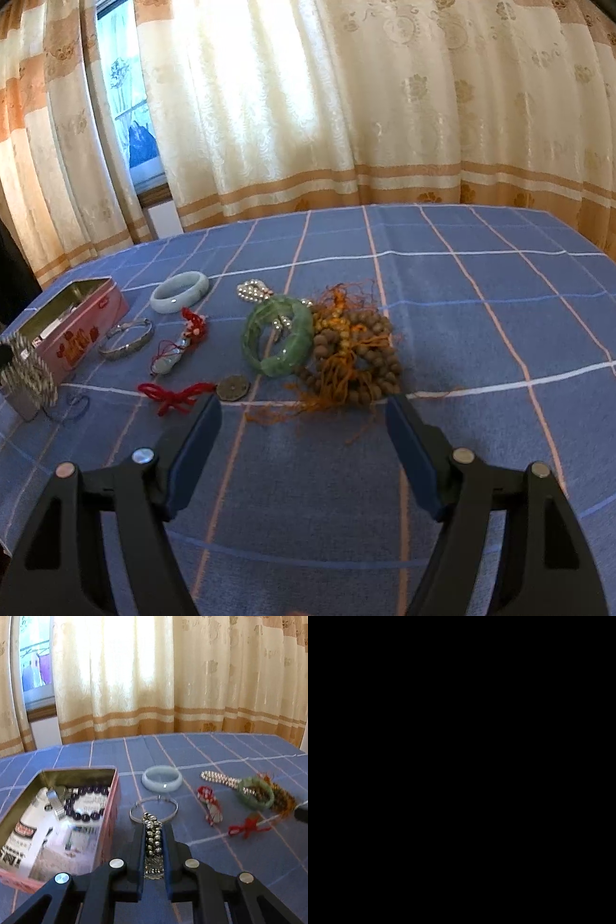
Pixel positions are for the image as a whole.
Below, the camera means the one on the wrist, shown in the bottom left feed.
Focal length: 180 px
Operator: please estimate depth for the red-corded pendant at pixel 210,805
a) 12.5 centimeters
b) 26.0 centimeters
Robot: b) 26.0 centimeters
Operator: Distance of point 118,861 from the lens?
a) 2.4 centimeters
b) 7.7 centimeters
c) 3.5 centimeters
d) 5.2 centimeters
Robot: b) 7.7 centimeters
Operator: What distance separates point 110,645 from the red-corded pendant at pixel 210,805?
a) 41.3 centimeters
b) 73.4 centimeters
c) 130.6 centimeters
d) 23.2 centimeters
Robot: b) 73.4 centimeters
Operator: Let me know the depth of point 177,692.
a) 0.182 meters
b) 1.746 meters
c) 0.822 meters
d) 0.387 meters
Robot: c) 0.822 meters
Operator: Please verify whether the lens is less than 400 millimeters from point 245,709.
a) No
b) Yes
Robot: a) No
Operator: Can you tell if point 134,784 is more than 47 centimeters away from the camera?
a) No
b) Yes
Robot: a) No
